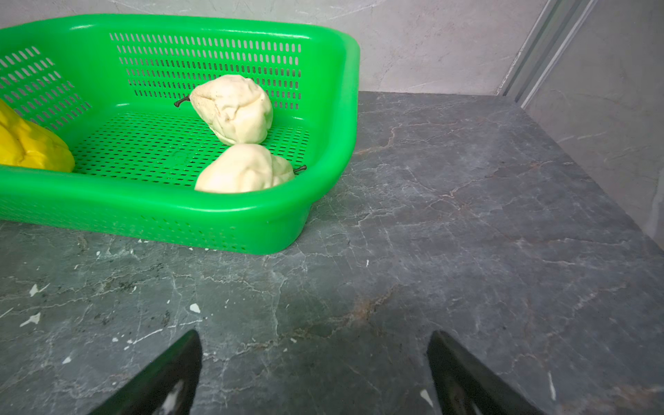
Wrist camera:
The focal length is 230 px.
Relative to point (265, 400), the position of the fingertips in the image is higher.
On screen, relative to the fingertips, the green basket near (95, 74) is higher.
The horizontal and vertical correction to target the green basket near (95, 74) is 30.0 cm left and 9.9 cm up.
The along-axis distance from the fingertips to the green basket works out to 28.3 cm.
